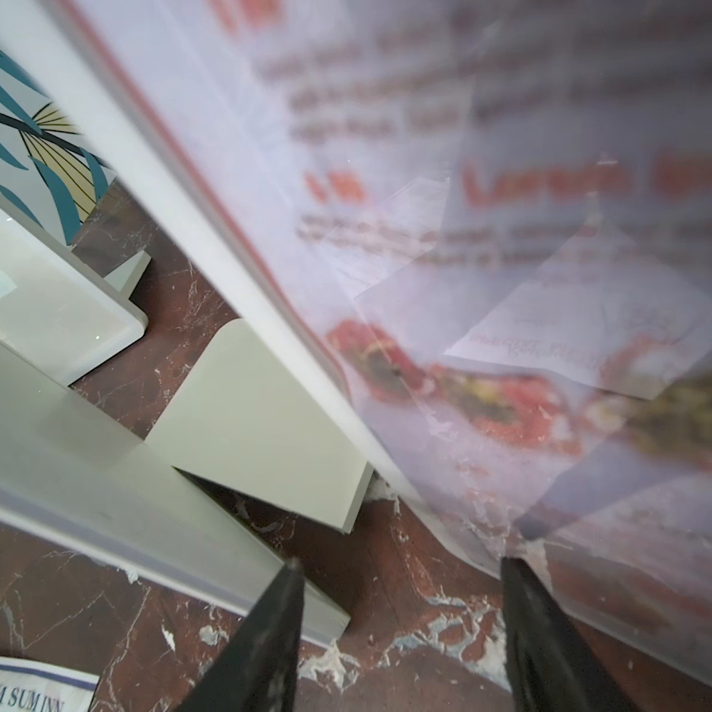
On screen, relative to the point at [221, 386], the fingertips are lower.
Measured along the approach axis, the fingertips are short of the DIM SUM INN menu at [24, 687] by 6.3 centimetres.
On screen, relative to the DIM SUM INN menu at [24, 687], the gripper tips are higher.
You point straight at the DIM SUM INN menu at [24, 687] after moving 22.2 centimetres to the left and 18.3 centimetres down.
